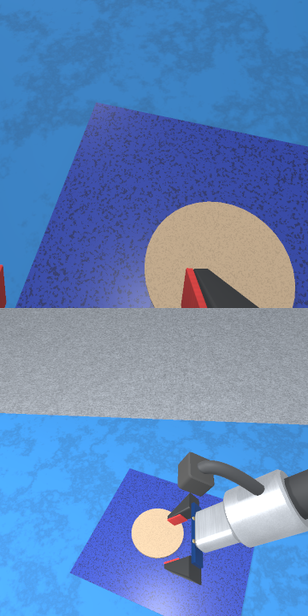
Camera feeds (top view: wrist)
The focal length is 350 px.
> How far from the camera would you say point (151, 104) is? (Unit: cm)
about 31.6 centimetres
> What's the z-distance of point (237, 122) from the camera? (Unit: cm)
about 30.9 centimetres
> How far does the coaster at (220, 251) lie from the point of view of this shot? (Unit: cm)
about 25.3 centimetres
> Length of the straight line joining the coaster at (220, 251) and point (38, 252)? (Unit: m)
about 0.132 metres
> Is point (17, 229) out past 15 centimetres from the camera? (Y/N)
Y
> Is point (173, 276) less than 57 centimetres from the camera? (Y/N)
Y
